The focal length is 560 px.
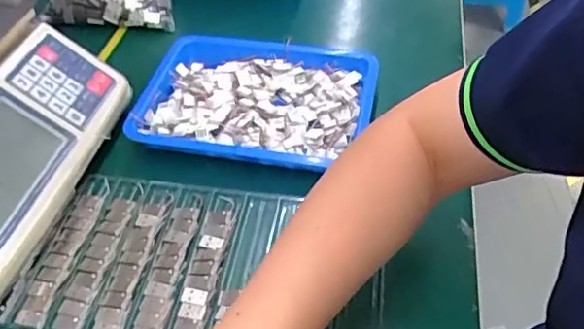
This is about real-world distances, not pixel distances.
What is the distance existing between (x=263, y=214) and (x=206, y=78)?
171 mm

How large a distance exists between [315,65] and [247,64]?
7.0cm

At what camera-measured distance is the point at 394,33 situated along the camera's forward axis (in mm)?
689

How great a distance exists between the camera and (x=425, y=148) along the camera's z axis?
0.361 metres

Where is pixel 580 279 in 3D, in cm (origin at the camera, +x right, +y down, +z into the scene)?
(14.4, 5.8, 29.0)

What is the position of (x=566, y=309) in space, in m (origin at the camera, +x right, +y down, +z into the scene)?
(0.143, 0.076, 0.302)

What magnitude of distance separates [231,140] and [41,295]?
20.6 centimetres

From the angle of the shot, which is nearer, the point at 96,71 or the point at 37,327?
the point at 37,327

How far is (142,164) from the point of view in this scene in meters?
0.509

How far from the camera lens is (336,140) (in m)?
0.508

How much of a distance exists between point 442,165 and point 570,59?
0.345 ft

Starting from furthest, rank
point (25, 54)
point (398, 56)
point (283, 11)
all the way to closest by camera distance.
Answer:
point (283, 11), point (398, 56), point (25, 54)

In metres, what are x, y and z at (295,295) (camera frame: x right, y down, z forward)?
(0.002, 0.071, 0.302)

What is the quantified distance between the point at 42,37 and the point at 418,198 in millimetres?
363

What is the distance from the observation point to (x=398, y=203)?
1.130 feet

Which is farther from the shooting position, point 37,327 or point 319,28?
point 319,28

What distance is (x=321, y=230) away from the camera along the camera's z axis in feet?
1.069

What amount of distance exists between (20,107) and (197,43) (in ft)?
0.668

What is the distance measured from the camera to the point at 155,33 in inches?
26.40

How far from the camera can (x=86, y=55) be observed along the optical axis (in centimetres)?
52.6

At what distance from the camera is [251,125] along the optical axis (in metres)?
0.519

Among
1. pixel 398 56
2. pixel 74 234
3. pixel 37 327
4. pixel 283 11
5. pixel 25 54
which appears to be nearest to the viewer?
pixel 37 327
